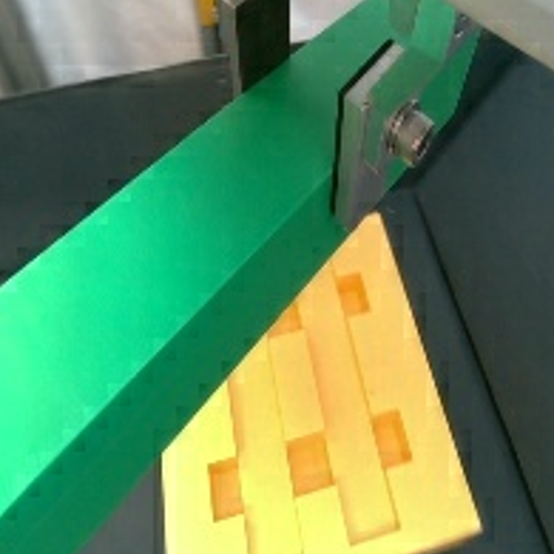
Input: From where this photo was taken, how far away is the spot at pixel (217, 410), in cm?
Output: 37.0 centimeters
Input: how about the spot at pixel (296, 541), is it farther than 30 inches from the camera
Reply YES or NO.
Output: NO
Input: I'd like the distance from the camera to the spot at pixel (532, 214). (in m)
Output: 0.412 meters
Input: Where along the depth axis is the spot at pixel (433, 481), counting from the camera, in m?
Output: 0.344 meters
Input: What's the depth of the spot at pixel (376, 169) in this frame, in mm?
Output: 136 millimeters
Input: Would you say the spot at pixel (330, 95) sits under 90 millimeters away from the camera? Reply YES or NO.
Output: NO
